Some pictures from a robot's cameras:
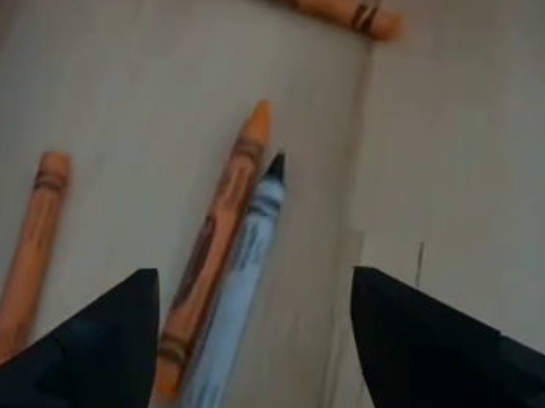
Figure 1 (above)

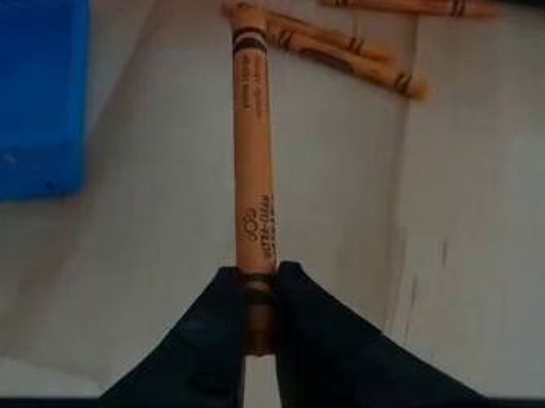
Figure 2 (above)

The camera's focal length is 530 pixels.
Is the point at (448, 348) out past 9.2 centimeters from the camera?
yes

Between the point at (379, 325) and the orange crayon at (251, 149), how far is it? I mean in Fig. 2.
around 11 centimeters

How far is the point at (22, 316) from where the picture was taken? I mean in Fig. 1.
around 13 centimeters

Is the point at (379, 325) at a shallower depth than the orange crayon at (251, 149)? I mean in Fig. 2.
no

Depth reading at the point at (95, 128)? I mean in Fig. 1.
around 16 centimeters

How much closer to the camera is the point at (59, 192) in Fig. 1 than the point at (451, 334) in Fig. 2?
6 centimeters

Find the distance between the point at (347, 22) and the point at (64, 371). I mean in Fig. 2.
around 22 centimeters

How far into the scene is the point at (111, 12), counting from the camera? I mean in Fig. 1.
around 18 centimeters

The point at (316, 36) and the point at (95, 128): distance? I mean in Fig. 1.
around 8 centimeters

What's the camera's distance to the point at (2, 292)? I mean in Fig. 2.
around 19 centimeters

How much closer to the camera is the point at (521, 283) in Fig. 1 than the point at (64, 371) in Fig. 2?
3 centimeters

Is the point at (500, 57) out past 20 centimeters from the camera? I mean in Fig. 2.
yes

